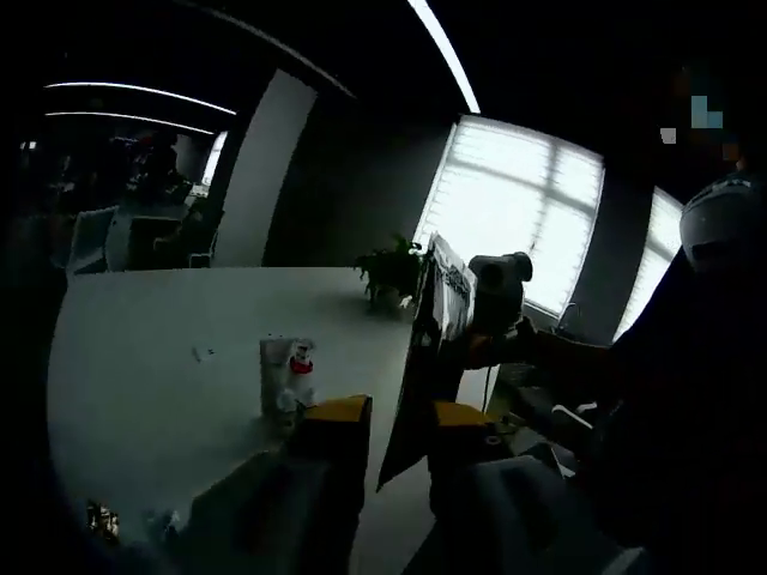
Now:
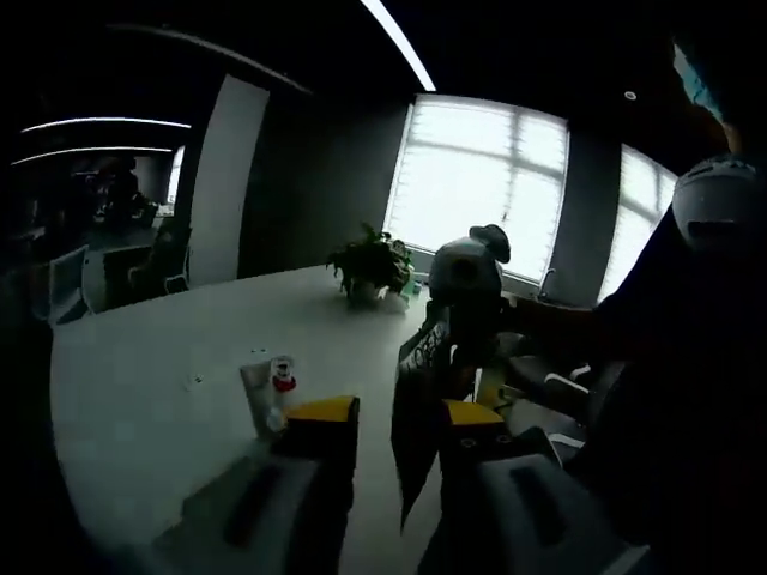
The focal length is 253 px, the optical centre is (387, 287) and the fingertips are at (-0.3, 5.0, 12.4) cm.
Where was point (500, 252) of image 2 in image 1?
[524, 272]
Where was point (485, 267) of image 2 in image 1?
[511, 275]
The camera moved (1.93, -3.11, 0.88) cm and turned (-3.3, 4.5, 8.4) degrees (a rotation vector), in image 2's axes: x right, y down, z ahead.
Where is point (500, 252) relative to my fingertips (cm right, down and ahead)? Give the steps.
In image 1: (524, 272)
Lens distortion: too large to triangulate
Depth: about 24.4 cm
Right of the camera: about 11.7 cm
Down from the camera: about -3.7 cm
From the fingertips = (right, down, depth) - fingertips = (11.7, -3.7, 24.4) - (-0.3, 5.0, 12.4) = (12.0, -8.7, 12.0) cm
Between the fingers? no
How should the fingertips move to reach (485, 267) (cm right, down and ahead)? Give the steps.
In image 1: (511, 275)
Lens distortion: too large to triangulate
Depth: about 23.2 cm
Right of the camera: about 9.5 cm
Down from the camera: about -1.9 cm
From the fingertips = (right, down, depth) - fingertips = (9.5, -1.9, 23.2) - (-0.3, 5.0, 12.4) = (9.8, -6.9, 10.8) cm
Between the fingers? no
